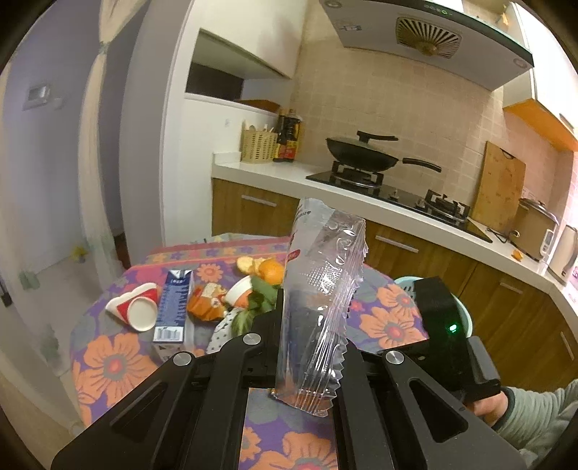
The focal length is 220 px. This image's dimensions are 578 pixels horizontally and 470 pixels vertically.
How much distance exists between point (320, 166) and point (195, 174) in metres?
0.688

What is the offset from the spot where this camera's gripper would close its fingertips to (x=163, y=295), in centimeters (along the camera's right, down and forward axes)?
(-16.1, 3.7, 11.7)

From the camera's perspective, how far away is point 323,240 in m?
0.100

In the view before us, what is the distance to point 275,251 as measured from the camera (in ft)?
1.608

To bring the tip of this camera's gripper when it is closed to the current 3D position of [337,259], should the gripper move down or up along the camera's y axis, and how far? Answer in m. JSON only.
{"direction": "up", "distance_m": 0.026}

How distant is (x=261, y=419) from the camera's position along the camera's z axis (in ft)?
0.583

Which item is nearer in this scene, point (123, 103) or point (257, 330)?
point (257, 330)

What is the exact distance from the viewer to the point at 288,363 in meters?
0.071

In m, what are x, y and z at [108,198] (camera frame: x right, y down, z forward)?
(-1.439, -0.327, 1.320)

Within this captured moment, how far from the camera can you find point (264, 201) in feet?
2.462

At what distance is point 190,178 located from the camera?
27.35 inches

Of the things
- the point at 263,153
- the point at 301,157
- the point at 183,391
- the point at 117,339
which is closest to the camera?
the point at 183,391

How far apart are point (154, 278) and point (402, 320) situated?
1.467ft

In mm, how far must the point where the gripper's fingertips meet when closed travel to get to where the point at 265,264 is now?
209

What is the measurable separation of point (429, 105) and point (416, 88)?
0.116 metres

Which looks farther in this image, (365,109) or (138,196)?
(365,109)

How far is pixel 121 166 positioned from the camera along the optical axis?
25.97 inches

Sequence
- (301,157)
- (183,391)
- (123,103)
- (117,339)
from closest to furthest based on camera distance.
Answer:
1. (183,391)
2. (117,339)
3. (123,103)
4. (301,157)

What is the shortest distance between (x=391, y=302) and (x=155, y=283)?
1.415ft

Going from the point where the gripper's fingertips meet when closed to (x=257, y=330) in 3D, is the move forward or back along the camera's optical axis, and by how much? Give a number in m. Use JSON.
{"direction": "back", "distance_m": 0.044}

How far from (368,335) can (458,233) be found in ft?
1.560

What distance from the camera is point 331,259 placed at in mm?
94

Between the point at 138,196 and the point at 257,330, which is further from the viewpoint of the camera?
the point at 138,196

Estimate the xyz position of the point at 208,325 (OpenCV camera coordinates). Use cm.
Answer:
(-11.4, 12.2, 28.4)

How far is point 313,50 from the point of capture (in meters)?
0.939

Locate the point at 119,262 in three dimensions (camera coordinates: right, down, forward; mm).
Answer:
(-799, 108, 818)

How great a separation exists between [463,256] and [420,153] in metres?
0.663
